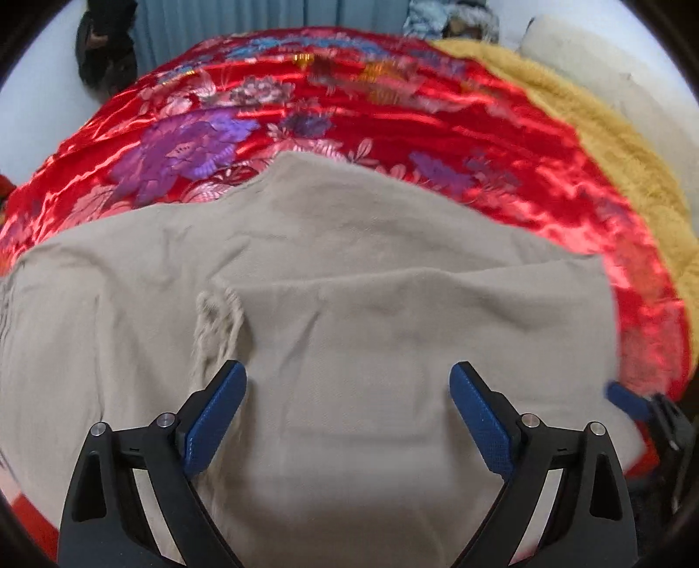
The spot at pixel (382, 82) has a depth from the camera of 351 mm.
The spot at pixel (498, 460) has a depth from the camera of 62 mm.
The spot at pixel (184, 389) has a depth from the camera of 104 mm.
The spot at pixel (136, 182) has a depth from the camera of 192 mm.
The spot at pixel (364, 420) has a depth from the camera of 110 mm.
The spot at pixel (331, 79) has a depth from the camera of 327 mm.
